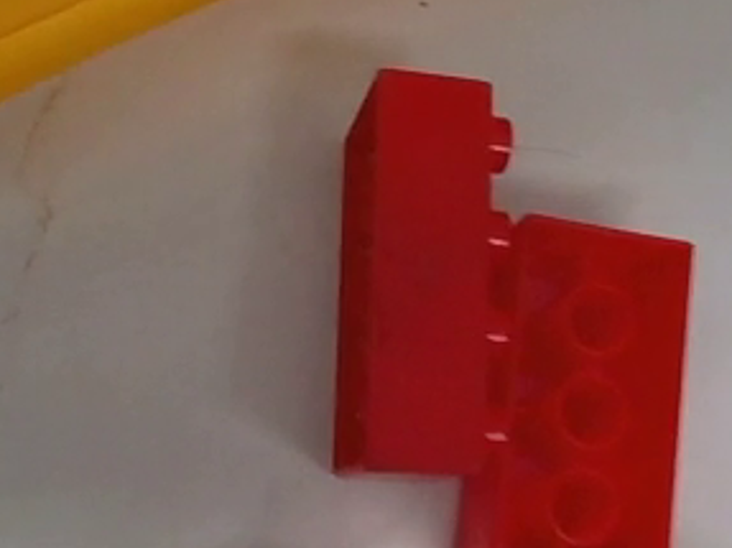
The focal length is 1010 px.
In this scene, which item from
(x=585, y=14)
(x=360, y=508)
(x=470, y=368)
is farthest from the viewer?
(x=585, y=14)

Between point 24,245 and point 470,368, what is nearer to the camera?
point 470,368

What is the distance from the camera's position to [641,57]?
0.682 ft

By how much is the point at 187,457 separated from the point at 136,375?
17mm

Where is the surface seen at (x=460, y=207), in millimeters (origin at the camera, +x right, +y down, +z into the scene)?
(15, -10, 160)

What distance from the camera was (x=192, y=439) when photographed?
17.5 centimetres

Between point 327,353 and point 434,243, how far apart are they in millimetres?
36

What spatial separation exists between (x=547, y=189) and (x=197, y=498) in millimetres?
89

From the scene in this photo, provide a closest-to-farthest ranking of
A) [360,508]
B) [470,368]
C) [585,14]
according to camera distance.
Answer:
[470,368] < [360,508] < [585,14]

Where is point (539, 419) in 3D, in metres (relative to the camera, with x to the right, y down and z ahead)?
(0.029, 0.024, 0.164)

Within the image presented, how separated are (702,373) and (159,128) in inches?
4.47

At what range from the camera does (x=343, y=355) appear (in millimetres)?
173

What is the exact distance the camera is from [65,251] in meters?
0.18

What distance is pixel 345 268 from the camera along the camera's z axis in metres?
0.18

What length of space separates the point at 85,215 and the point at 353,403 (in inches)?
2.35

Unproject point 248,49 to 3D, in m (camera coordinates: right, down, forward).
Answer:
(-0.022, -0.041, 0.193)

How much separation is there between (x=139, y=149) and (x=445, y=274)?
0.208 feet

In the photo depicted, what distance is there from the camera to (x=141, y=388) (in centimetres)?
17.5

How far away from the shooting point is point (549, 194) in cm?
19.8

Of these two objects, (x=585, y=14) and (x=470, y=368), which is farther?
(x=585, y=14)

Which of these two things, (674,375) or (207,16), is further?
(207,16)

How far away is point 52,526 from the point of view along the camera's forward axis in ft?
0.55

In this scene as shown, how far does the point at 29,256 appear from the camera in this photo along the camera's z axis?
0.582 feet
